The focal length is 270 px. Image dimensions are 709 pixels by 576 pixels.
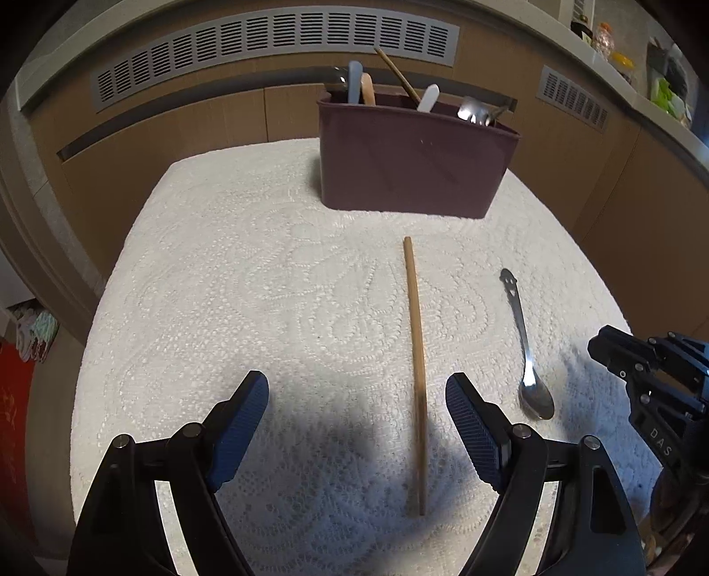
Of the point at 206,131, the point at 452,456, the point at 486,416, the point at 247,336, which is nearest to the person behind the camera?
the point at 486,416

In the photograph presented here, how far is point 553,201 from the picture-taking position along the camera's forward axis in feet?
1.805

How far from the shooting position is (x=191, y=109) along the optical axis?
0.932 feet

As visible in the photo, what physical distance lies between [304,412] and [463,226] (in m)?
0.225

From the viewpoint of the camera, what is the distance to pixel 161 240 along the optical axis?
21.7 centimetres

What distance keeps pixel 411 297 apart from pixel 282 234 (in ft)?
0.401

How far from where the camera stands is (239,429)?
81 millimetres

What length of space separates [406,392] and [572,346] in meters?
0.158

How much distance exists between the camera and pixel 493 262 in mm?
227

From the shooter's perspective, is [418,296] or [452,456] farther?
[418,296]

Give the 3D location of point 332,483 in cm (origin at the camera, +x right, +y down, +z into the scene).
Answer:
(-1.2, 9.6, 11.9)

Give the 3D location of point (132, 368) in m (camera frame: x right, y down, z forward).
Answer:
(-0.159, 0.049, 0.141)

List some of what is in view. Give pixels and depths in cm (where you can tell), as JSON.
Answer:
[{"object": "white lace tablecloth", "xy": [231, 284]}, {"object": "grey vent", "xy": [275, 49]}, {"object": "wooden chopstick", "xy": [417, 368], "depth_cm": 16.1}, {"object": "dark red utensil holder", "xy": [412, 169], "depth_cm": 21.8}]

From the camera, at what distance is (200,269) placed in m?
0.198

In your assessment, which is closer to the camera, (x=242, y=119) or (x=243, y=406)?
(x=243, y=406)

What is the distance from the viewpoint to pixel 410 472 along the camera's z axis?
0.124 m

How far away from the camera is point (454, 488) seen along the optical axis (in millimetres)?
118

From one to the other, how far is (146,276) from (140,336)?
0.206 ft
